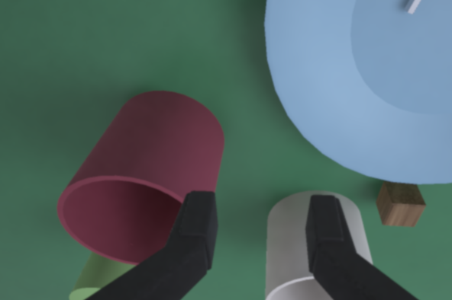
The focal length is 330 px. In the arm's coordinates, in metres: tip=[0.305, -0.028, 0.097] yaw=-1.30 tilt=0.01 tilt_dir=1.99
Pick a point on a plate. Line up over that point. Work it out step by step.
Plate: at (405, 66)
Where the gripper would land: (269, 59)
Error right in the image: about 0.084 m
Error up in the image: about 0.001 m
Image right, in the arm's axes = (cos(yaw), sin(yaw)) = (cos(-1.30), sin(-1.30)) = (0.267, -0.964)
Image up, in the arm's axes = (-sin(yaw), cos(yaw)) = (0.964, 0.267)
Move = error right * image right + error up * image up = 0.084 * (0.267, -0.964) + 0.001 * (0.964, 0.267) = (0.023, -0.081) m
Target = tip + move = (0.305, -0.028) + (0.023, -0.081) = (0.328, -0.109) m
Length of the move = sqrt(0.023^2 + (-0.081)^2) = 0.084 m
Lined up to begin with (within 0.02 m)? 0.084 >= 0.02, so no
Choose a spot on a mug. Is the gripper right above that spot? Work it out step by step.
Mug: at (150, 154)
Where the gripper would land: (269, 59)
Error right in the image: about -0.061 m
Error up in the image: about -0.027 m
Image right, in the arm's axes = (cos(yaw), sin(yaw)) = (cos(-1.30), sin(-1.30)) = (0.267, -0.964)
Image up, in the arm's axes = (-sin(yaw), cos(yaw)) = (0.964, 0.267)
Move = error right * image right + error up * image up = -0.061 * (0.267, -0.964) + (-0.027) * (0.964, 0.267) = (-0.042, 0.052) m
Target = tip + move = (0.305, -0.028) + (-0.042, 0.052) = (0.263, 0.024) m
Length of the move = sqrt((-0.042)^2 + 0.052^2) = 0.067 m
Lined up (within 0.02 m)? 0.067 >= 0.02, so no
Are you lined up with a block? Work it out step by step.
Block: at (400, 204)
Where the gripper would land: (269, 59)
Error right in the image: about 0.104 m
Error up in the image: about -0.101 m
Image right, in the arm's axes = (cos(yaw), sin(yaw)) = (cos(-1.30), sin(-1.30)) = (0.267, -0.964)
Image up, in the arm's axes = (-sin(yaw), cos(yaw)) = (0.964, 0.267)
Move = error right * image right + error up * image up = 0.104 * (0.267, -0.964) + (-0.101) * (0.964, 0.267) = (-0.070, -0.127) m
Target = tip + move = (0.305, -0.028) + (-0.070, -0.127) = (0.235, -0.155) m
Length of the move = sqrt((-0.070)^2 + (-0.127)^2) = 0.145 m
Lined up (within 0.02 m)? 0.145 >= 0.02, so no
